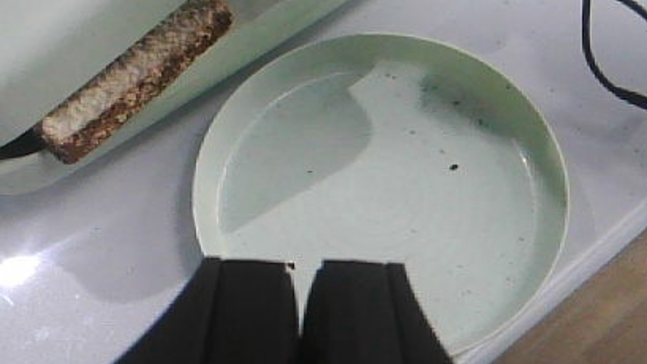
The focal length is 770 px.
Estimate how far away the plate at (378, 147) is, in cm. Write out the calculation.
Actual size ~ 18.3 cm
Edge pixels: (217, 116), (562, 240)
Size in the image = sqrt((562 - 217)**2 + (240 - 116)**2) = 367 px
Distance = focal length * actual size / size in the image = 770 * 18.3 / 367 = 38.4 cm
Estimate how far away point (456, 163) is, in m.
0.404
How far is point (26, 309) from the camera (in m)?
0.385
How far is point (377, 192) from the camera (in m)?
0.399
